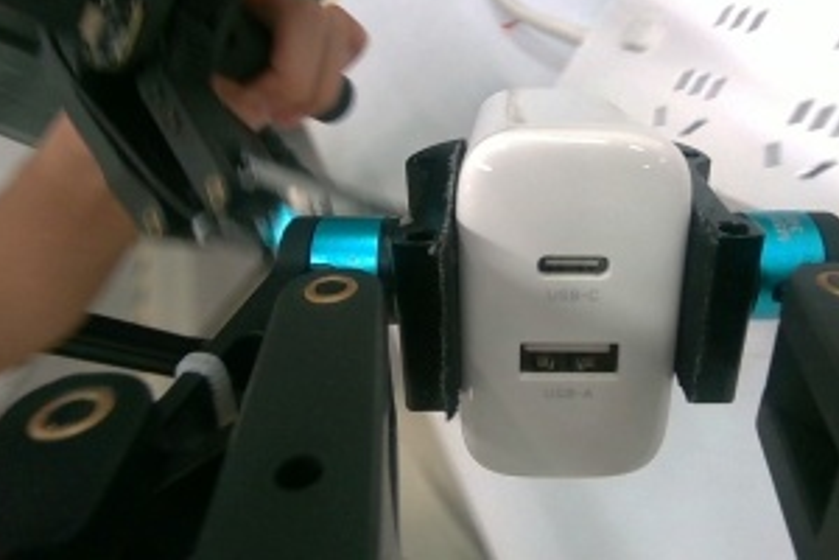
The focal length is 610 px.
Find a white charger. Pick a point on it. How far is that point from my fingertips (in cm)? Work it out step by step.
Where the fingertips would meet: pixel (550, 258), depth ≈ 11.2 cm
White charger: pixel (574, 183), depth ≈ 8.7 cm
Ahead = object depth - fingertip depth = 8.7 - 11.2 = -2.5 cm
Right of the fingertips ≈ 0.1 cm
Down from the fingertips ≈ -1.2 cm
Distance = √(ahead² + right² + down²) = √((-2.5)² + 0.1² + (-1.2)²) = 2.8 cm
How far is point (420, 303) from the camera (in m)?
0.087
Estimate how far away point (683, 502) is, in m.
0.179
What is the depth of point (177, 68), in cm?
17.4
